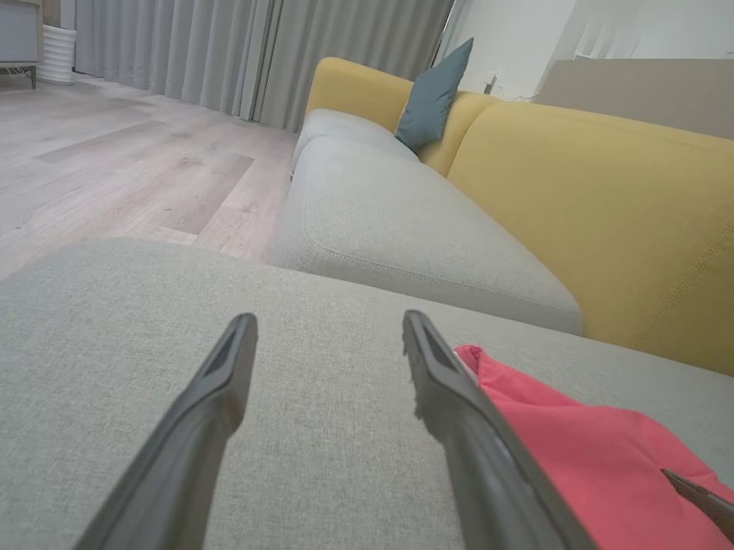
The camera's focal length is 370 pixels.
Estimate the depth separation of point 670,63 relative to point 557,357. Reply in plain English.
=> 72 centimetres.
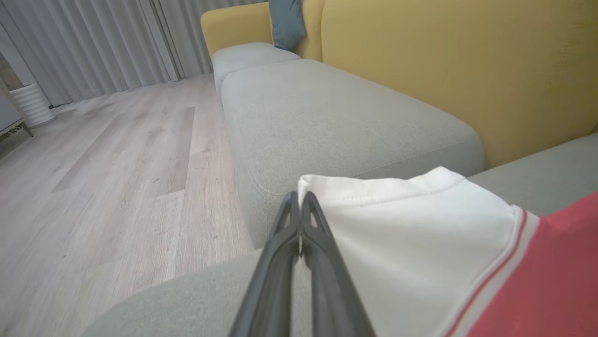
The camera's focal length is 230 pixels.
Estimate the depth separation of point 155,17 relative to point 492,81. Reply in plain English.
=> 206 centimetres.
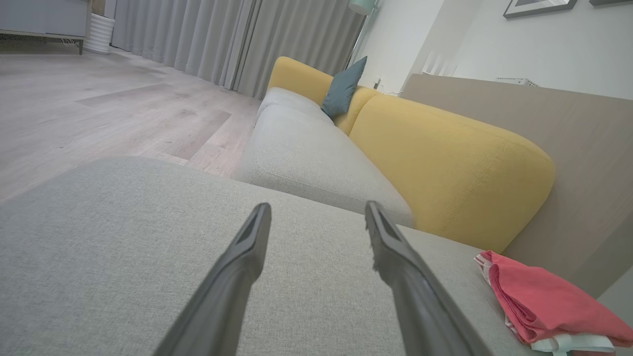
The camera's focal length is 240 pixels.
Estimate the depth separation of point 328,223 relative to point 59,236. Reply in plain English.
=> 20 centimetres.
